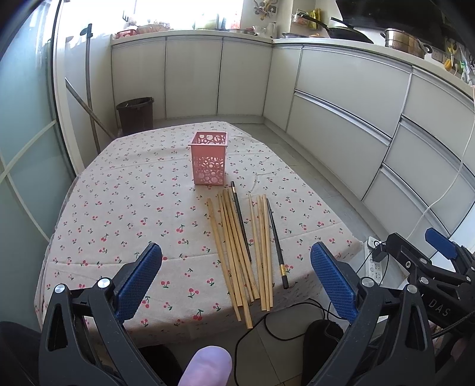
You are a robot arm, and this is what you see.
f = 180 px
Input: If the camera pans right, will the dark bin at pixel column 136, row 113 drift toward the middle of the frame?
Options: no | yes
Output: no
Input: Which border of the frame, left or right, lies furthest from the dark bin at pixel column 136, row 113?
Options: left | right
Output: right
